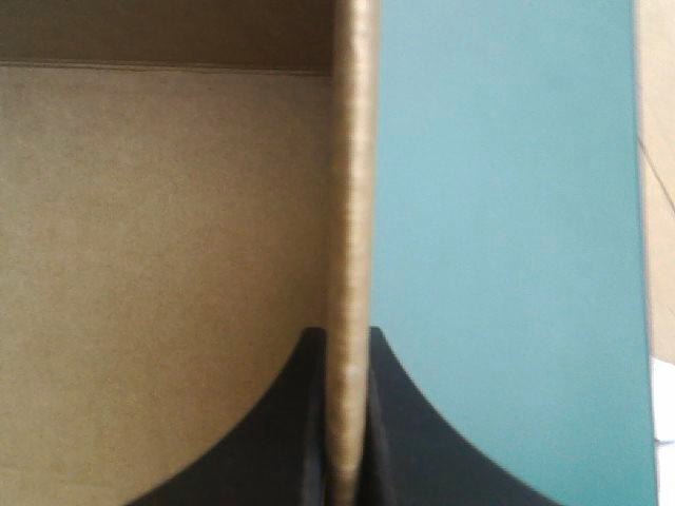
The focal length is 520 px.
Operator: Which object has the greater depth, pixel (271,183) or pixel (350,71)?
Robot: Pixel (271,183) is deeper.
Operator: what is distance of pixel (57,334) to the camera
Robot: About 19.2 centimetres.
Operator: Find the distance between pixel (275,264) and the camera.
Robot: I'd say 18.3 centimetres.
Operator: How much distance lies between pixel (350,71) and pixel (275,264), point to point?
Robot: 12.0 centimetres
Operator: Hey, which is nearer the camera, pixel (68,388) or pixel (657,374)?
Robot: That's pixel (68,388).
Operator: Say the depth of pixel (315,468).
Robot: Around 6.9 centimetres.
